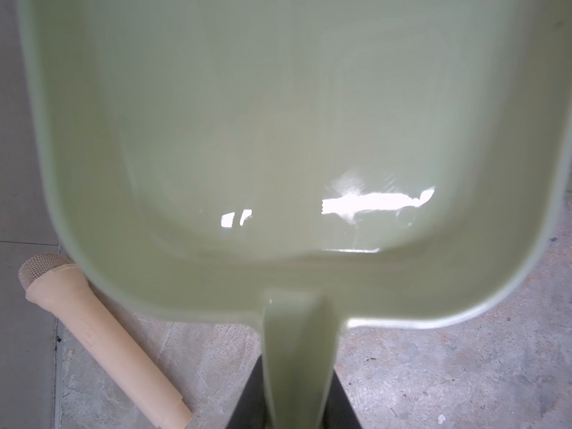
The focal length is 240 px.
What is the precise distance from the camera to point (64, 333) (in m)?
0.29

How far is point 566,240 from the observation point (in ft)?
0.81

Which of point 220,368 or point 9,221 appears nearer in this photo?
point 220,368

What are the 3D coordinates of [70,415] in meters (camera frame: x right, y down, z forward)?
(-0.243, 0.213, 0.261)

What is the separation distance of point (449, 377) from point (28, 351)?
1.574ft

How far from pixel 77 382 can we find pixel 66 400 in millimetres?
24

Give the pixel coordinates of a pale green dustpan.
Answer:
(291, 148)

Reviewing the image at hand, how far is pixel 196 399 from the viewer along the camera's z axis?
250 mm

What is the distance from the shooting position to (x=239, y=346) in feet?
0.84

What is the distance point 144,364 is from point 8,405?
0.17 meters

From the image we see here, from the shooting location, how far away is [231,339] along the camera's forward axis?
10.15 inches

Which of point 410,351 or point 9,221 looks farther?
point 9,221

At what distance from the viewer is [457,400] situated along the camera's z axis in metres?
0.23

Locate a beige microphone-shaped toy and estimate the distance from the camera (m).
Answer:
(105, 341), 0.241 m

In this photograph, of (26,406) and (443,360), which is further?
(26,406)

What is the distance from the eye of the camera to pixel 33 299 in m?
0.24

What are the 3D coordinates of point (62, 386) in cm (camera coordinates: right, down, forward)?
(-26.3, 19.0, 27.3)

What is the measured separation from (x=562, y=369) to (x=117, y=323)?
0.46m

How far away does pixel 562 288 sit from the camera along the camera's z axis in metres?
0.24
